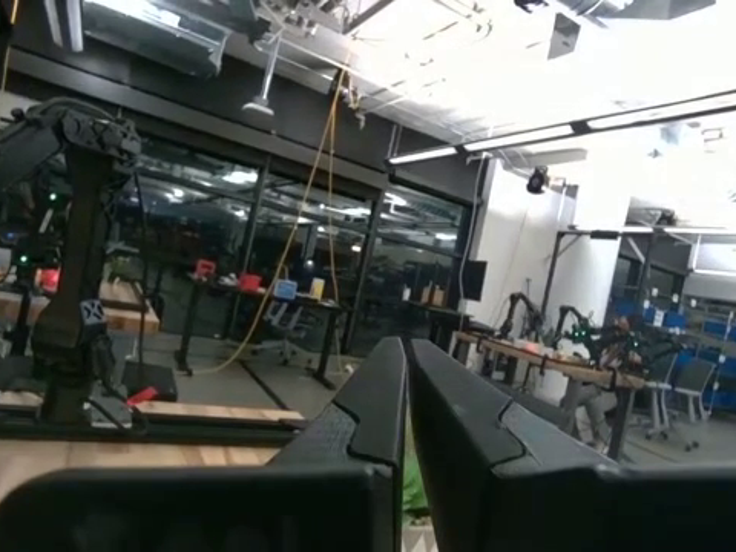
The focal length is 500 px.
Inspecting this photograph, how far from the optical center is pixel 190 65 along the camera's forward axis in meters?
3.992

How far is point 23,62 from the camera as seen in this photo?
3.762 m

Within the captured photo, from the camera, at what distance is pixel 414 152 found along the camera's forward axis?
16.024 ft

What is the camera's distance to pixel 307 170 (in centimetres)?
466.7

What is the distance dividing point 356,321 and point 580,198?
2.413m

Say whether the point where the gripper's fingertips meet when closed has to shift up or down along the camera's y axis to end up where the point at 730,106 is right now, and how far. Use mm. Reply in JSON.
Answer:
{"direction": "up", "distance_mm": 1015}

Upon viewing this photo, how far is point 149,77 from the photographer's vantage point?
162.41 inches

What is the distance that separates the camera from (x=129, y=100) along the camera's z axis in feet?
13.403

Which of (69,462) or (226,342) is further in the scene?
(226,342)

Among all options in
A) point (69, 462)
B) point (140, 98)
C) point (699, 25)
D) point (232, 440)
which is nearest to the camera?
point (69, 462)

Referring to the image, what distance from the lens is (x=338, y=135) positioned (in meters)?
4.746

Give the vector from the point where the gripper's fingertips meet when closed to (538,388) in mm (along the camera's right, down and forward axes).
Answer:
(1206, 783, 3435)

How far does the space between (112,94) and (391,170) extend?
2.520m

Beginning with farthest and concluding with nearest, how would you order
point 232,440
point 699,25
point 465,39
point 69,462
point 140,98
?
1. point 140,98
2. point 465,39
3. point 699,25
4. point 232,440
5. point 69,462

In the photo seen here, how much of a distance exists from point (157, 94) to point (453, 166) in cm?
285.2

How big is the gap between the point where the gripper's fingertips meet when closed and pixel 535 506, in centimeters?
6.4

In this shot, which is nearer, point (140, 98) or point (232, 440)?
point (232, 440)

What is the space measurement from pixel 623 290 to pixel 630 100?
192.4 cm

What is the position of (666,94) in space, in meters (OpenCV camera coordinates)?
(1.968, -1.199, 3.245)

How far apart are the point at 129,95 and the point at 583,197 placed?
13.412 feet

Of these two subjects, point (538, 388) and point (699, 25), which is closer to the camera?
point (699, 25)

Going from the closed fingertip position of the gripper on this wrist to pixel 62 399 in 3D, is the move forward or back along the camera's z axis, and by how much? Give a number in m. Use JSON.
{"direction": "forward", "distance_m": 0.557}

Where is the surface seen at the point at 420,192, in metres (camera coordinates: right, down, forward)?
(0.534, -0.845, 5.044)

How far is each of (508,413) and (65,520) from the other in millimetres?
56

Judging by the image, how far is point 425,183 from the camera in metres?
5.055

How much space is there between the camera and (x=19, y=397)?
2.343 feet

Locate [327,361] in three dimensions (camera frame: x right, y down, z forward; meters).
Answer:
(-0.363, 0.759, 4.483)
